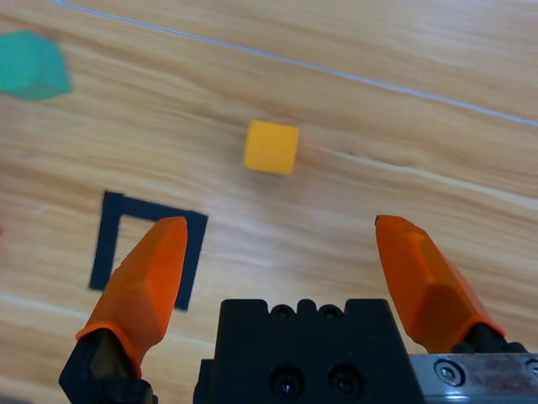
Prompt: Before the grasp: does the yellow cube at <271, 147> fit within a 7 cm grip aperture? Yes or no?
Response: Yes.

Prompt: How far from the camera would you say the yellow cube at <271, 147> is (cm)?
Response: 26.5 cm.

